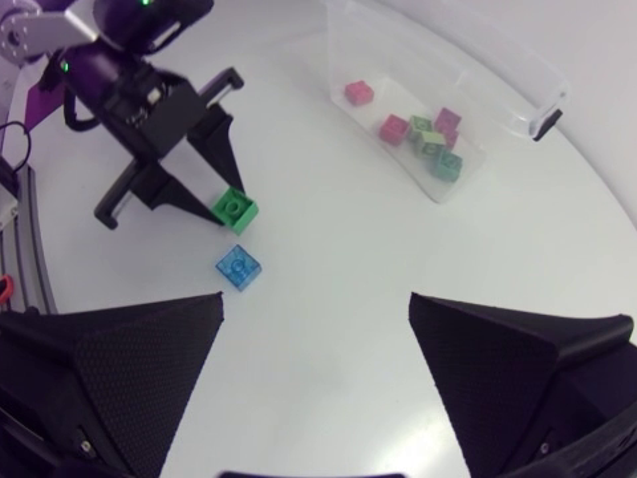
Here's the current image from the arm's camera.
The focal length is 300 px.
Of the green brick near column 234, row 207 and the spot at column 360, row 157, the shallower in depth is the green brick near column 234, row 207.
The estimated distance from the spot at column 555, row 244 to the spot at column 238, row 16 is 30.1 in.
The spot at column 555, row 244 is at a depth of 13.3 in.
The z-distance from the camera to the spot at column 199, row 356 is 3.4 in.
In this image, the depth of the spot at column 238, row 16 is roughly 21.0 in.
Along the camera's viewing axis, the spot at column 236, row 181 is 10.6 in out.
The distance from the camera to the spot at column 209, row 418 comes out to 9.3 in.
